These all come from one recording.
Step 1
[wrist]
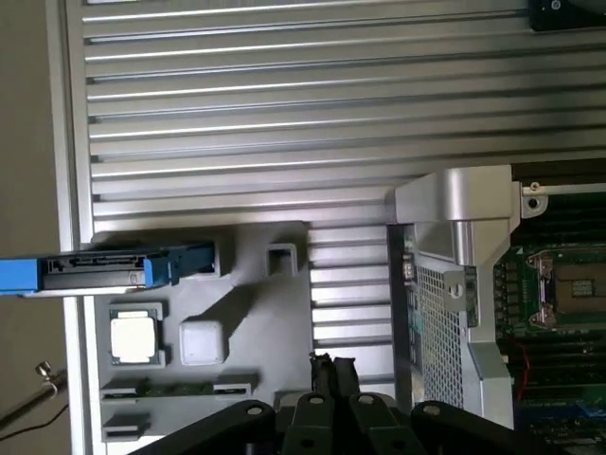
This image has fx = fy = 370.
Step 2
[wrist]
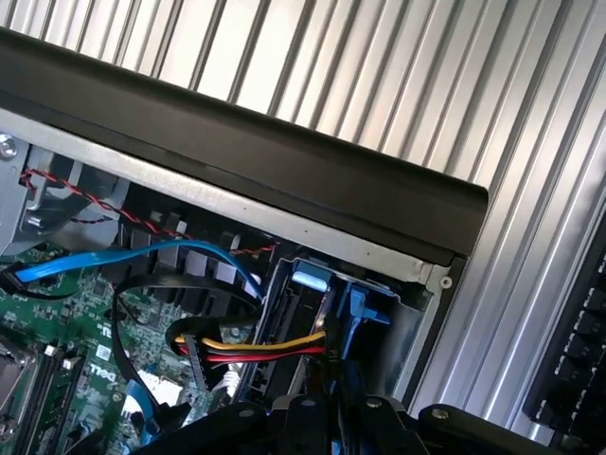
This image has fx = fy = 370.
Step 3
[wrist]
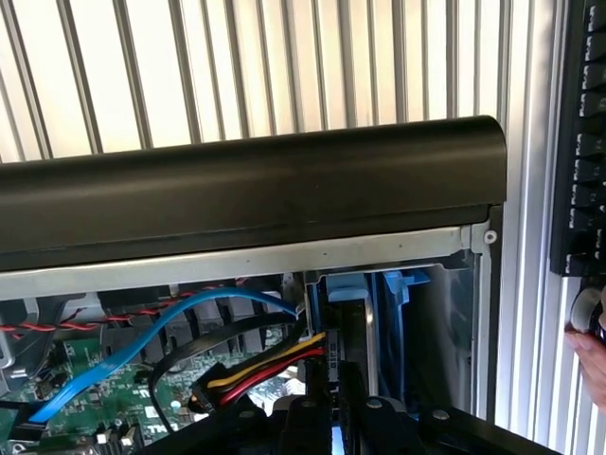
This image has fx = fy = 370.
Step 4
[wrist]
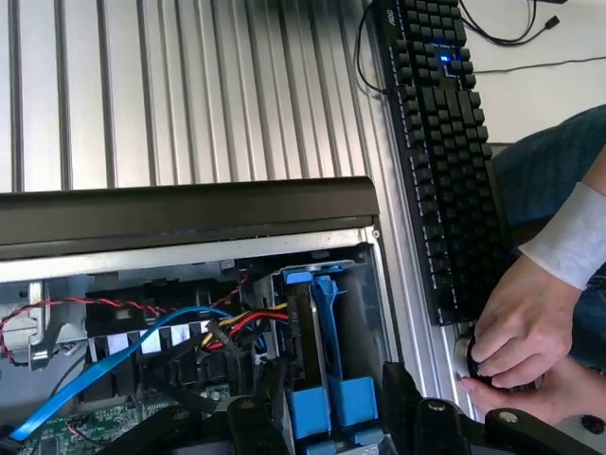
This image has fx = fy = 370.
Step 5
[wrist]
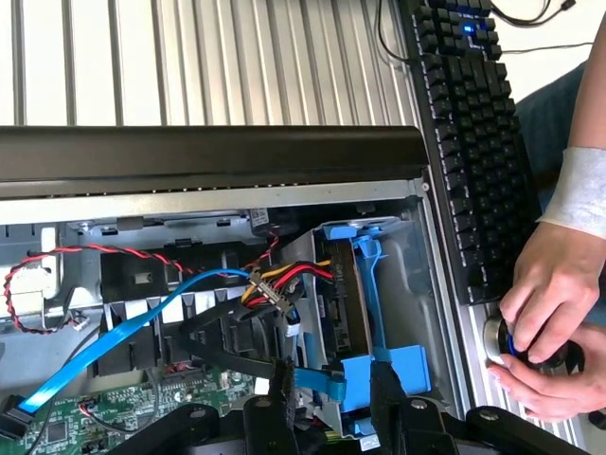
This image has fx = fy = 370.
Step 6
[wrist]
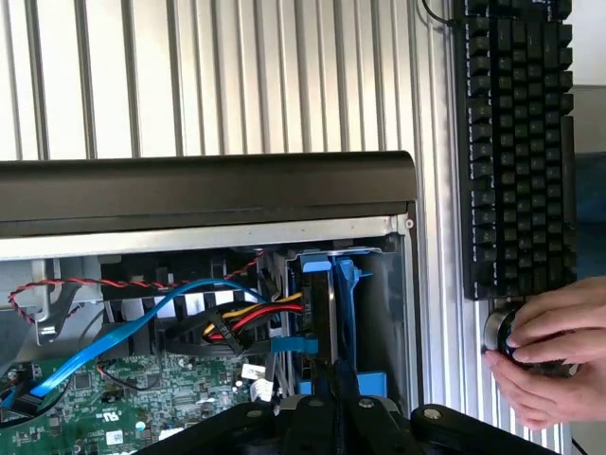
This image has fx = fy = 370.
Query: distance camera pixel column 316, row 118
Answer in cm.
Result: 37.4 centimeters
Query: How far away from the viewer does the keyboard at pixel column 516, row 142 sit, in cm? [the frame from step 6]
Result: 38.0 centimeters
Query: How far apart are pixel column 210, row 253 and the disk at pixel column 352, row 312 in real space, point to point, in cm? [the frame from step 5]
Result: 9.7 centimeters
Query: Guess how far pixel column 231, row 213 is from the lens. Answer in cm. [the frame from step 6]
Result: 19.3 centimeters
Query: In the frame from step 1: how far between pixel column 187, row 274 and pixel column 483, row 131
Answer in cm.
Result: 30.9 centimeters
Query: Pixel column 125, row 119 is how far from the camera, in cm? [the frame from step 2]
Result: 16.7 centimeters
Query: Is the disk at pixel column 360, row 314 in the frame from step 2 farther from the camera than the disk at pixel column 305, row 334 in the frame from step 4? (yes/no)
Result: no
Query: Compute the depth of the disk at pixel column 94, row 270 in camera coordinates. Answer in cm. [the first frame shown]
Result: 21.7 centimeters
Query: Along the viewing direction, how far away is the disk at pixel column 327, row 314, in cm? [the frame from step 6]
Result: 22.0 centimeters
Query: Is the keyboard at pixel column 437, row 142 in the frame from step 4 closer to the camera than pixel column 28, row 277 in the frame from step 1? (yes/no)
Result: no
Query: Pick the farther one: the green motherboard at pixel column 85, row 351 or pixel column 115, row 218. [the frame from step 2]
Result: the green motherboard at pixel column 85, row 351
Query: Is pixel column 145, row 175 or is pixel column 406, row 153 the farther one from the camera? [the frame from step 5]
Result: pixel column 406, row 153
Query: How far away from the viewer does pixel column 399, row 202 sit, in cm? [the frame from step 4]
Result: 45.5 centimeters
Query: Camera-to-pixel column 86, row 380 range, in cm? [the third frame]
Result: 18.0 centimeters
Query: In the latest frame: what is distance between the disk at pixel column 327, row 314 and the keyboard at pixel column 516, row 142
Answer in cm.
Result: 29.6 centimeters
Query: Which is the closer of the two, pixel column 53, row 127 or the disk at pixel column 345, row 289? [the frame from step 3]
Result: the disk at pixel column 345, row 289
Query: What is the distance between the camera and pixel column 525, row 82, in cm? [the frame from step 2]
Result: 30.4 centimeters
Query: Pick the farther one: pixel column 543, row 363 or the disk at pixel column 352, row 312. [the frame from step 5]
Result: pixel column 543, row 363
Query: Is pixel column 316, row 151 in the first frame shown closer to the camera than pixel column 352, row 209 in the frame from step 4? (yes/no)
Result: no
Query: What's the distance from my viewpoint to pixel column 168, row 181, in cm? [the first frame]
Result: 37.1 centimeters
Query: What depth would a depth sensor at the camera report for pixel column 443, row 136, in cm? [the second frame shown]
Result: 31.4 centimeters
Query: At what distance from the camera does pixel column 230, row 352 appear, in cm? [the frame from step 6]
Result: 19.9 centimeters
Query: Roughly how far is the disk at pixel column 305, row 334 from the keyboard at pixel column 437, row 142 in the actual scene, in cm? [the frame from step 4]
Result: 31.8 centimeters
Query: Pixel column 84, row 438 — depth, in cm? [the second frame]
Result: 30.5 centimeters
